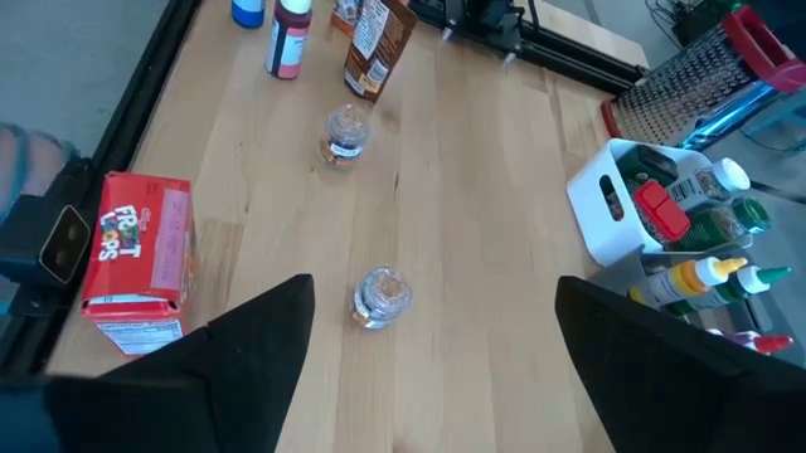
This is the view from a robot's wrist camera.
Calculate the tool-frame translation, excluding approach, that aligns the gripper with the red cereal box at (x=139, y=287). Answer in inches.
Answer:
5.2 inches left and 1.5 inches down.
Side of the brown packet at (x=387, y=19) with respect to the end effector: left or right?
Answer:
Left.
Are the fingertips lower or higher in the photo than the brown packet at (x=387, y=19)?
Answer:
Lower.
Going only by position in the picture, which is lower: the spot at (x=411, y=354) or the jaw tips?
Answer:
The spot at (x=411, y=354).
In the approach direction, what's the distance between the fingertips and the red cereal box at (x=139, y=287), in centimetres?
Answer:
Approx. 6.9 centimetres.
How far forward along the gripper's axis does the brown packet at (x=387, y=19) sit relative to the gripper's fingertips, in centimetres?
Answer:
Approx. 34.4 centimetres.
